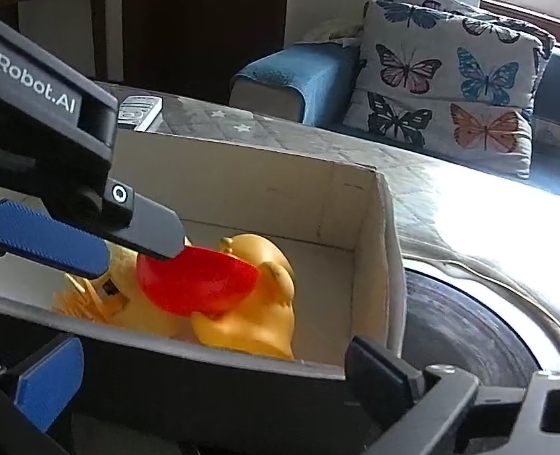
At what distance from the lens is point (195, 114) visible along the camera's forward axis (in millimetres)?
600

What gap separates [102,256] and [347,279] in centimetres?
18.8

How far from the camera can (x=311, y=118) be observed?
132.4 cm

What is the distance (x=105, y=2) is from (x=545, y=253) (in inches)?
94.88

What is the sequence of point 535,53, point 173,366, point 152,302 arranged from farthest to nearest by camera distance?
1. point 535,53
2. point 152,302
3. point 173,366

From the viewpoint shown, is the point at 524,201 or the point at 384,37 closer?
the point at 524,201

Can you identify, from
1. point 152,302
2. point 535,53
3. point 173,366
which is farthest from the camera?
point 535,53

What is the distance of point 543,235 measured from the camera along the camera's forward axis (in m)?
0.437

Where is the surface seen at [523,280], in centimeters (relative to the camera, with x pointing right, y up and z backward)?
(20.0, -4.2, -37.0)

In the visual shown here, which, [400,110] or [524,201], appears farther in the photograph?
[400,110]

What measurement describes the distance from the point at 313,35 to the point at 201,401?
1.692 m

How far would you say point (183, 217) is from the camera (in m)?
0.376

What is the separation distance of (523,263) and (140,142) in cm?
32.9

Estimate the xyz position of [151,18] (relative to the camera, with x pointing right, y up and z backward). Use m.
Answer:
(-0.630, 1.066, -2.312)

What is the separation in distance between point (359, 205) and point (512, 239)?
0.178 m

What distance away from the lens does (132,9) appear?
2.210 metres

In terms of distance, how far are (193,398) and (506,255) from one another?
0.310 metres

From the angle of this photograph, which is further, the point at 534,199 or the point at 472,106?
the point at 472,106

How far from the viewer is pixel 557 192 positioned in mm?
1349

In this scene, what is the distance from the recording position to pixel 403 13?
1485 mm

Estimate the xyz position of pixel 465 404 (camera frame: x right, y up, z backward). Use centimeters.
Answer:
(3.4, -3.1, -8.1)

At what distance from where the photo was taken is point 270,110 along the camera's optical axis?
50.39 inches

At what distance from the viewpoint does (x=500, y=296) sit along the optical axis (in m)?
0.353
